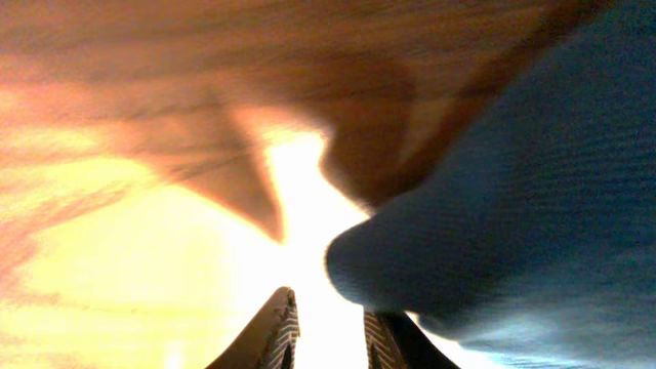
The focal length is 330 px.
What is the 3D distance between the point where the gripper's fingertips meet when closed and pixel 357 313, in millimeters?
42

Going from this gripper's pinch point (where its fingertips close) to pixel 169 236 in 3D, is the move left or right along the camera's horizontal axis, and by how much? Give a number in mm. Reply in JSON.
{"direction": "left", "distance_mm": 46}

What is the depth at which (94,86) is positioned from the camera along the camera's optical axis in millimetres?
67

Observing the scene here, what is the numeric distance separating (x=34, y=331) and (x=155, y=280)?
0.204ft

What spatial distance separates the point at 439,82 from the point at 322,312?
0.314 ft

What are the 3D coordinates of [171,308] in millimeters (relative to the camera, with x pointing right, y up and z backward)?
(-58, -45, -122)

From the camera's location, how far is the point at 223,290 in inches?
4.57

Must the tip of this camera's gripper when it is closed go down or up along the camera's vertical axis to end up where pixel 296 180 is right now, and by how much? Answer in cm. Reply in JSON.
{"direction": "up", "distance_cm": 3.5}

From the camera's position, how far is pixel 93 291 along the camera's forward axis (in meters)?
0.112

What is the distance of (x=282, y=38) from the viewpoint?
63 mm

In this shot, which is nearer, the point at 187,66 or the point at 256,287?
the point at 187,66

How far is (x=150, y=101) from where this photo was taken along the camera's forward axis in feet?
0.229

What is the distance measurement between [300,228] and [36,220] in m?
0.072

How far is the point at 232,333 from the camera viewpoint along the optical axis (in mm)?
136

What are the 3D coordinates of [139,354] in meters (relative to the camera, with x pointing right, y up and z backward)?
(-0.083, -0.073, -0.143)

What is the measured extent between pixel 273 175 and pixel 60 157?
5.0 centimetres

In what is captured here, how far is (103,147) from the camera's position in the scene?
0.250ft

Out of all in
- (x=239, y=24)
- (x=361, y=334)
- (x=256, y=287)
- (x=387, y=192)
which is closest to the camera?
(x=239, y=24)

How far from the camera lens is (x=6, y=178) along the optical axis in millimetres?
80

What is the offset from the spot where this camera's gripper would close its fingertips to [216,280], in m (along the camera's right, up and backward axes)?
(-0.037, 0.002, -0.017)

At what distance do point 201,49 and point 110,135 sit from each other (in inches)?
1.22

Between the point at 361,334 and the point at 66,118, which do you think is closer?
the point at 66,118

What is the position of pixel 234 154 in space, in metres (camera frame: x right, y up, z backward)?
(-0.023, 0.007, -0.080)

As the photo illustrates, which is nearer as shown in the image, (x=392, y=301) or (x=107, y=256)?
(x=392, y=301)

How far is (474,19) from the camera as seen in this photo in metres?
0.063

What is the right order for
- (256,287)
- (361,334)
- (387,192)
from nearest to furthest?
(387,192) → (256,287) → (361,334)

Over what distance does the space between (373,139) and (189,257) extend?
6.8 centimetres
